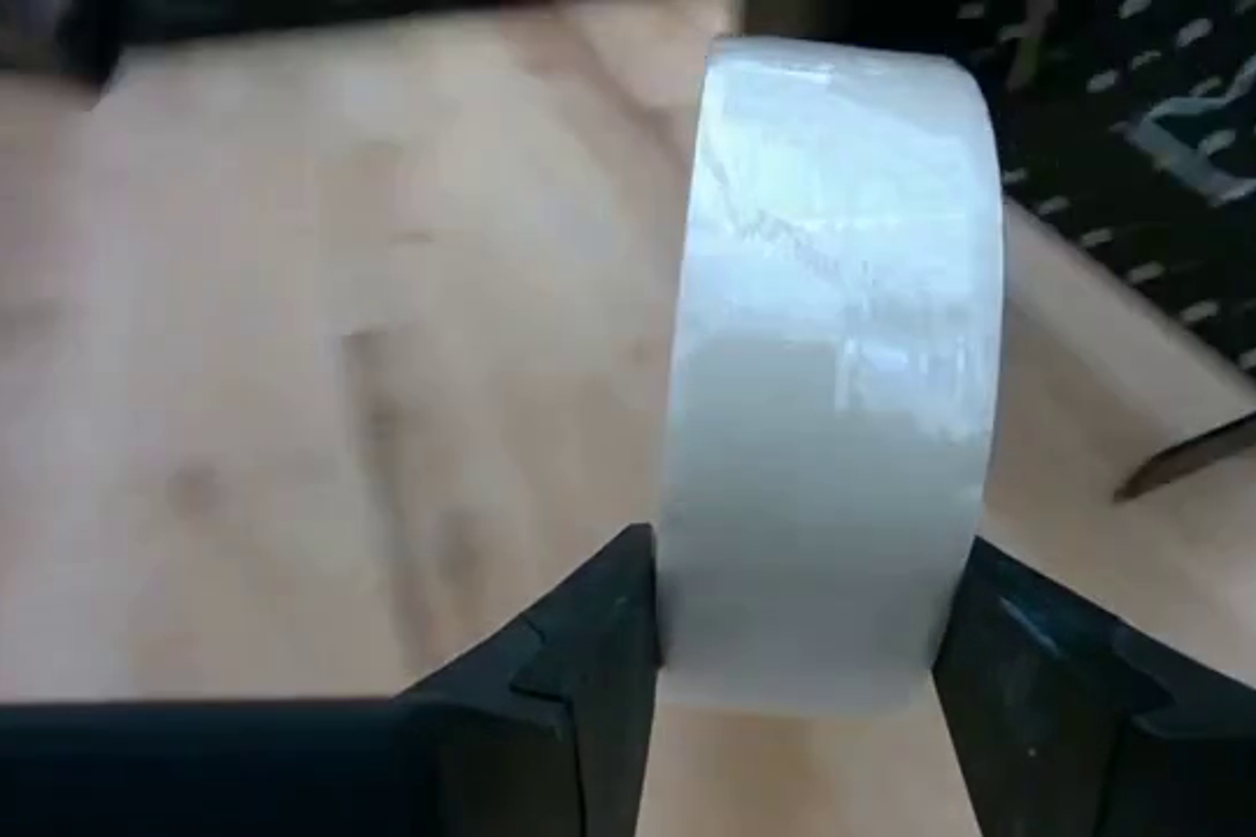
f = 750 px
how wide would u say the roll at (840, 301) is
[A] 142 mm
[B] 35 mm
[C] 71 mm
B
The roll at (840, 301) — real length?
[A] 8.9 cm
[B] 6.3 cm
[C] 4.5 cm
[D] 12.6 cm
A
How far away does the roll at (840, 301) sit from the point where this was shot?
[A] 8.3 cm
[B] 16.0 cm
A
